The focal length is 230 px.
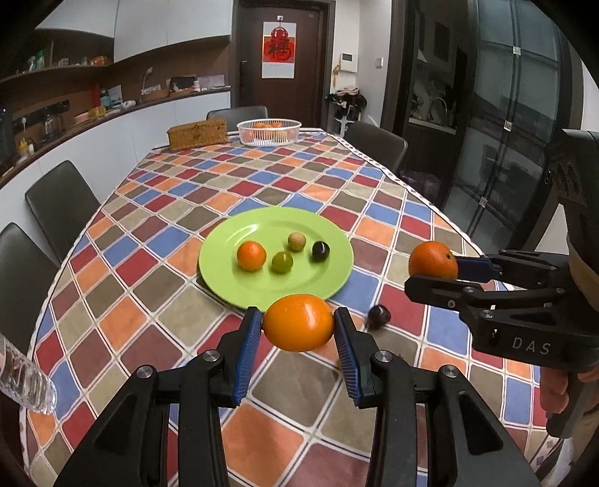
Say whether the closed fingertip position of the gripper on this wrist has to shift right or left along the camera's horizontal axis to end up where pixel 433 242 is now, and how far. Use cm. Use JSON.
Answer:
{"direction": "right", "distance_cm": 9.6}

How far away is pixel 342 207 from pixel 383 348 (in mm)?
307

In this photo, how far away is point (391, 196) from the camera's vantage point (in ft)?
1.735

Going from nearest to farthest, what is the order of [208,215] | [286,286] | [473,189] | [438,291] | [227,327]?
[438,291], [227,327], [286,286], [208,215], [473,189]

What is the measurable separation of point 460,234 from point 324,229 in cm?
31.7

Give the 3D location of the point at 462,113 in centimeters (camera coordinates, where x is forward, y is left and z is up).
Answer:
(94.0, -102.2, 87.0)

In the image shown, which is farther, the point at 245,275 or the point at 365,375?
the point at 245,275

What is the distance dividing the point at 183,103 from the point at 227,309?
1.919m

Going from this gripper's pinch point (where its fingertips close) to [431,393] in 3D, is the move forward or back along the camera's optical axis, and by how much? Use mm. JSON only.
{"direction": "back", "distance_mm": 70}

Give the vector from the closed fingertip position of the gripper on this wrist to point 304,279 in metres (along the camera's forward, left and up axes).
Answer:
(0.174, -0.010, 0.002)

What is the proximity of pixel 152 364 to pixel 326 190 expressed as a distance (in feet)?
1.562

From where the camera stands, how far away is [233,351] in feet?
0.266

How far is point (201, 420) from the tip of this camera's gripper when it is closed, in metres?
0.088

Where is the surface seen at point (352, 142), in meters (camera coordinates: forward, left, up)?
(0.852, -0.228, 0.461)

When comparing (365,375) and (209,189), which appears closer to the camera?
(365,375)

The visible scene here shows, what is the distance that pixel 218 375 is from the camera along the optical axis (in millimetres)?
70

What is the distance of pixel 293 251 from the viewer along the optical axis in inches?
13.61

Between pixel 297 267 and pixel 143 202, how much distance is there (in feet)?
1.439

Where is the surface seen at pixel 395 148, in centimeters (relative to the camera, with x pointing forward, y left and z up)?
(65.2, -32.4, 34.8)

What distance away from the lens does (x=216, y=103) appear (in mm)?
1514

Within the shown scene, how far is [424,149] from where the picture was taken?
1.894 meters

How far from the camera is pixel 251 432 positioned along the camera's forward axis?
16.3cm

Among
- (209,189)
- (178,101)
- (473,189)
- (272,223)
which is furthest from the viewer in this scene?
(178,101)

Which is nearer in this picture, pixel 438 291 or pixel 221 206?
pixel 438 291

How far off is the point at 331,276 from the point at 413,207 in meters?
0.338

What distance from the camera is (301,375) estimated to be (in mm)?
212

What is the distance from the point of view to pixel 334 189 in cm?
52.6
